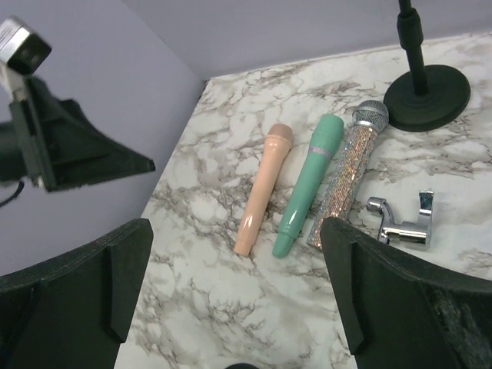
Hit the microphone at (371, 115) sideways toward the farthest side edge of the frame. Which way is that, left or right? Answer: left
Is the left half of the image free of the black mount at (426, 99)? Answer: yes
